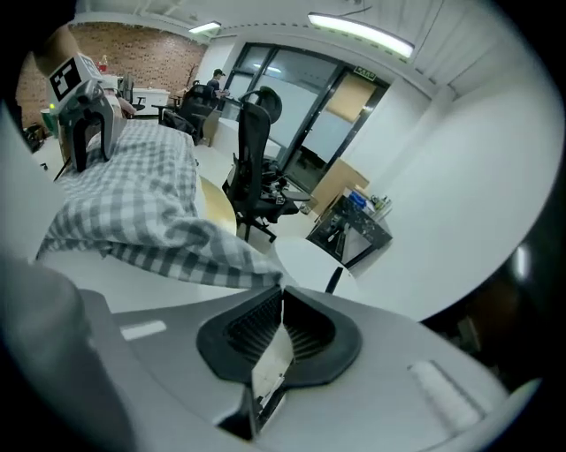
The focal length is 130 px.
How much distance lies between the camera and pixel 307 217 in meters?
2.150

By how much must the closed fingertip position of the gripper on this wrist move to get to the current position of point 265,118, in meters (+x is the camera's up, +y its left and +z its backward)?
(0.470, 0.066, -0.357)

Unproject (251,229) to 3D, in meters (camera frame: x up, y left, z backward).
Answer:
(-0.087, 0.347, -1.416)

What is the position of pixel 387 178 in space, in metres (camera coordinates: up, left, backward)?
(0.566, -1.389, -1.475)

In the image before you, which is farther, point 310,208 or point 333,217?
point 310,208

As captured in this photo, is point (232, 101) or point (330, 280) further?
point (232, 101)

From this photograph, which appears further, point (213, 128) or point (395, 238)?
point (213, 128)

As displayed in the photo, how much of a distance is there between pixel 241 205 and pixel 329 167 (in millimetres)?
2150

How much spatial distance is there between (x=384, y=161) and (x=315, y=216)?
1.415 metres

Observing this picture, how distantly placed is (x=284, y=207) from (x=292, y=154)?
2.181 meters

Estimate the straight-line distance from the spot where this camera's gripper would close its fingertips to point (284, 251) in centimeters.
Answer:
72.5

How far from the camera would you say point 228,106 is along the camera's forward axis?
2.720m

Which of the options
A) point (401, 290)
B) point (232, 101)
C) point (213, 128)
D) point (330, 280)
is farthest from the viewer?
point (232, 101)

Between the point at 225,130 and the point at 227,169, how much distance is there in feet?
2.803

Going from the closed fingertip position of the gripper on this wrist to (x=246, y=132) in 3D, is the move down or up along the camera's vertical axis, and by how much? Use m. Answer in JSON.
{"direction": "up", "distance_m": 0.608}

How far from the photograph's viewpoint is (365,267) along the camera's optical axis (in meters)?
0.912

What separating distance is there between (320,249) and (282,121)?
2668mm

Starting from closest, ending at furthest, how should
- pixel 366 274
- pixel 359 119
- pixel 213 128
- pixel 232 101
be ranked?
pixel 366 274 → pixel 359 119 → pixel 213 128 → pixel 232 101

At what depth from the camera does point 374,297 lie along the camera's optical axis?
2.030ft

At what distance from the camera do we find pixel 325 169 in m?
2.451

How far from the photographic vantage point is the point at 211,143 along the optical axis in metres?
2.351

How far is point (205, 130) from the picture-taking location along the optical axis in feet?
6.659

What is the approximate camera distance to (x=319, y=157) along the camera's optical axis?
2.408m

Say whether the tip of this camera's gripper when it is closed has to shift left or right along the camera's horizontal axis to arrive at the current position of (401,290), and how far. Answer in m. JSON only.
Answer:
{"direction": "right", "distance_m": 0.591}

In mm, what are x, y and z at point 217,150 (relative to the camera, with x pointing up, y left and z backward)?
(1446, 1361, -2382)

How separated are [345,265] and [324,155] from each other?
2066 millimetres

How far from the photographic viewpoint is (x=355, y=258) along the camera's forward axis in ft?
3.478
